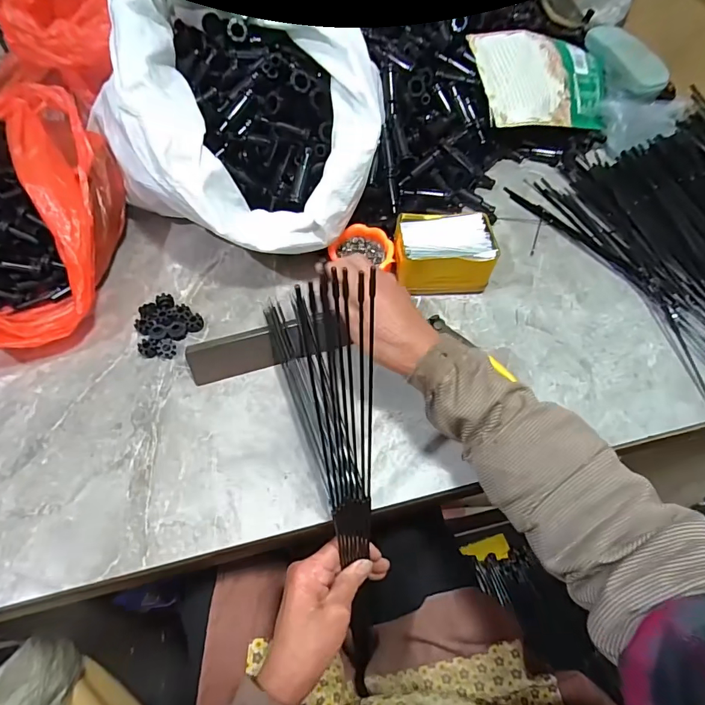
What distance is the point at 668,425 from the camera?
44.2cm

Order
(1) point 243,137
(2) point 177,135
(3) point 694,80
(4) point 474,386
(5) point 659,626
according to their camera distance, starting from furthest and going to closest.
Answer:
1. (3) point 694,80
2. (1) point 243,137
3. (2) point 177,135
4. (4) point 474,386
5. (5) point 659,626

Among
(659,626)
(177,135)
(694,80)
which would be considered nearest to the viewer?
(659,626)

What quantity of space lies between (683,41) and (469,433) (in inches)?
32.88

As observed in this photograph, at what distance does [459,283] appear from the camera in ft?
1.61

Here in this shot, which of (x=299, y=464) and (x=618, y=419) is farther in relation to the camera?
(x=618, y=419)

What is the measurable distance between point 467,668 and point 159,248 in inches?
23.48

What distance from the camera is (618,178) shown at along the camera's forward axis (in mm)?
621

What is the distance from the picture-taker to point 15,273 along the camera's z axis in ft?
1.52

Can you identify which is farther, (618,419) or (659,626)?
(618,419)

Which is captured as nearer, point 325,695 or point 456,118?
point 325,695

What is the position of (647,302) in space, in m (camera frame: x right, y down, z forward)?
(0.365, -0.061, 0.529)

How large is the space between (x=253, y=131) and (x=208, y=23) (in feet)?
0.63

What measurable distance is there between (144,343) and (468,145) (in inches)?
20.14

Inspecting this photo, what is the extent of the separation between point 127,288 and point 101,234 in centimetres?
6.5

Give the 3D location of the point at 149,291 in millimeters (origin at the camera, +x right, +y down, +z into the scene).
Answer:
(-237, -71, 498)

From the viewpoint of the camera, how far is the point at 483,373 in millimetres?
342

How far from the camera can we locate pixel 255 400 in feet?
1.41

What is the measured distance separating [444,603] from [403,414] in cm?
22.7

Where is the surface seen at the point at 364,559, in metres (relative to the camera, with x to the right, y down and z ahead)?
(0.011, 0.200, 0.413)

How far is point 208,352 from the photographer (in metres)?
0.44

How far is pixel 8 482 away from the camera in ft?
1.24

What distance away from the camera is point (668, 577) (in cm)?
26.6
